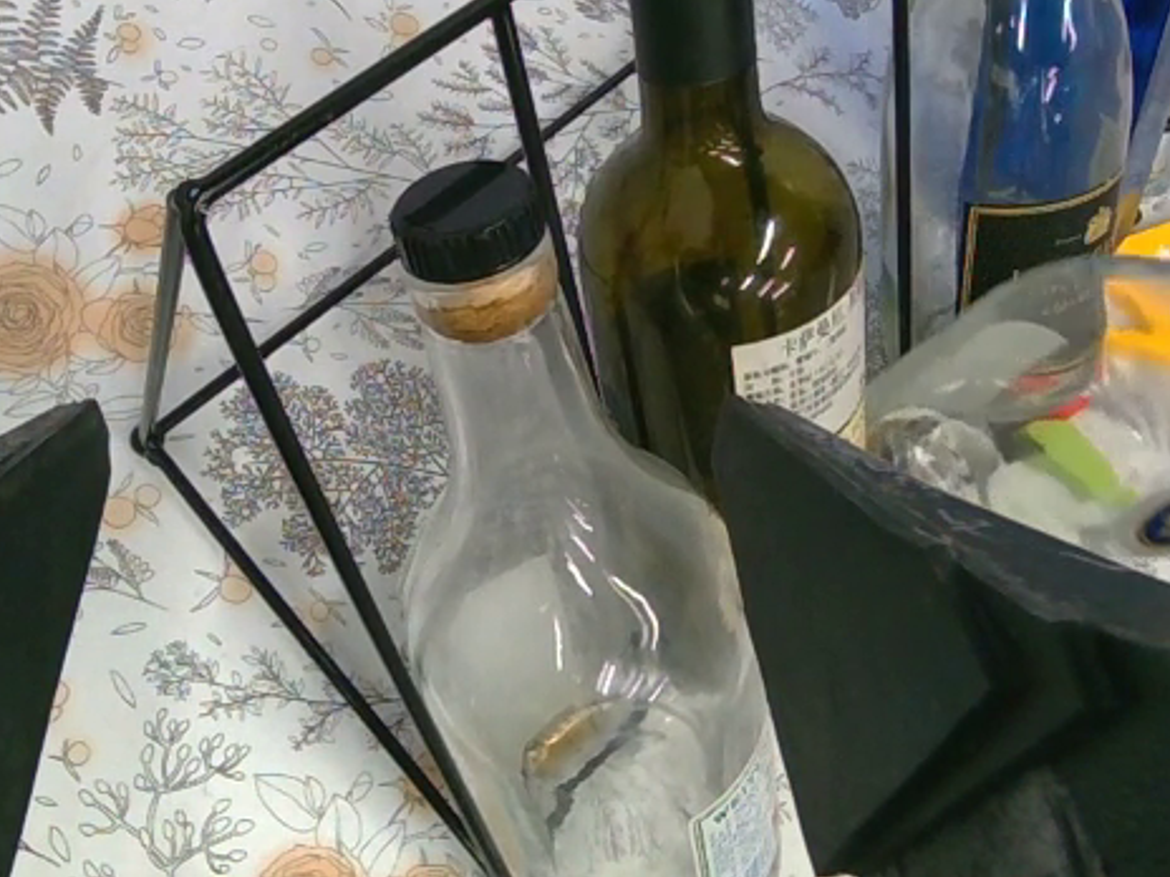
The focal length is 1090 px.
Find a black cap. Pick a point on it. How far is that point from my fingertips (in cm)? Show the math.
Where the fingertips would meet: pixel (412, 423), depth: about 14.9 cm
Black cap: pixel (465, 217), depth: about 19.7 cm
Forward = object depth - fingertip depth = 19.7 - 14.9 = 4.8 cm
Right of the fingertips: about 0.9 cm
Down from the fingertips: about -3.1 cm
Total distance = sqrt(forward^2 + right^2 + down^2) = sqrt(4.8^2 + 0.9^2 + (-3.1)^2) = 5.8 cm
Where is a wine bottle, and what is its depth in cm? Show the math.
Pixel: (1014, 23)
Edge pixels: (915, 3), (1125, 29)
Apparent size = sqrt((1125 - 915)^2 + (29 - 3)^2) = 212 px
Real size: about 6.9 cm
Distance = focal length * real size / apparent size = 1090 * 6.9 / 212 = 35.5 cm
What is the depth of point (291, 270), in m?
0.418
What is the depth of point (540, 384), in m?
0.220
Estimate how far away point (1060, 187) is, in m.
0.372
